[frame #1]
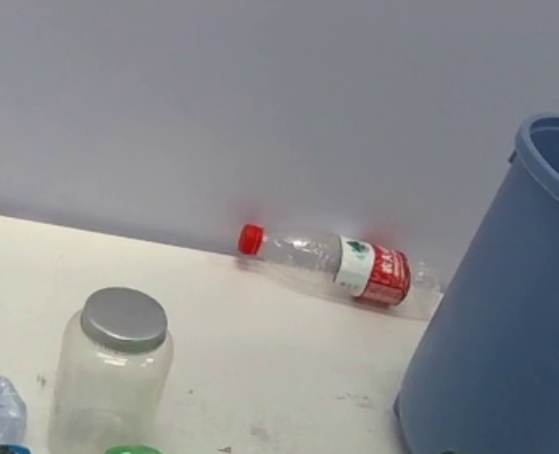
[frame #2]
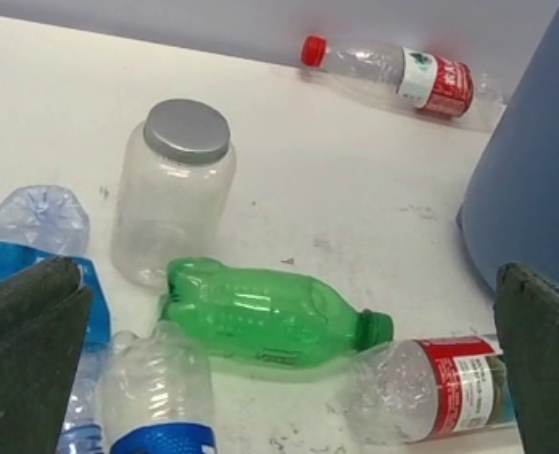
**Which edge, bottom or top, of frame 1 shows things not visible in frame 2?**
top

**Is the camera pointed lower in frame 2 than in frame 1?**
yes

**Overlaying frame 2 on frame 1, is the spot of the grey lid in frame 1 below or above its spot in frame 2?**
below

